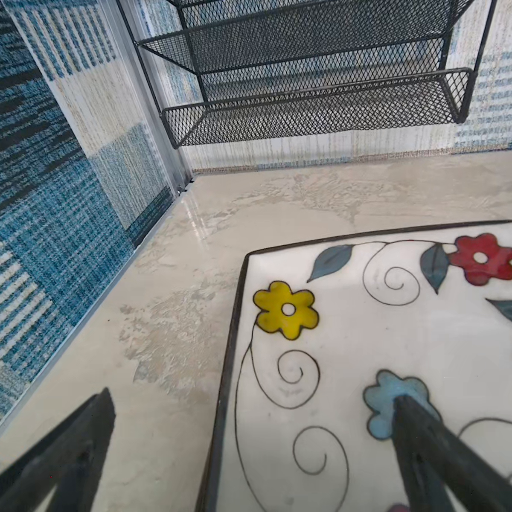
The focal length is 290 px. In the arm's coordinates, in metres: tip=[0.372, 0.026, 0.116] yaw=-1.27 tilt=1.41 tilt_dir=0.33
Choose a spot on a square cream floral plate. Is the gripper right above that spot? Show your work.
Square cream floral plate: at (459, 315)
Spot straight below the gripper: (274, 484)
Offset right in the picture ≈ 0.121 m
Offset up in the picture ≈ 0.071 m
Picture right, in the arm's axes = (cos(yaw), sin(yaw)) = (cos(-1.27), sin(-1.27)) = (0.296, -0.955)
Picture up, in the arm's axes = (-sin(yaw), cos(yaw)) = (0.955, 0.296)
Move = offset right × picture right + offset up × picture up = 0.121 × (0.296, -0.955) + 0.071 × (0.955, 0.296) = (0.104, -0.095) m
Target = tip + move = (0.372, 0.026) + (0.104, -0.095) = (0.476, -0.069) m
Length of the move = √(0.104² + (-0.095)²) = 0.141 m
Lined up (within 0.02 m)? 0.141 ≥ 0.02, so no
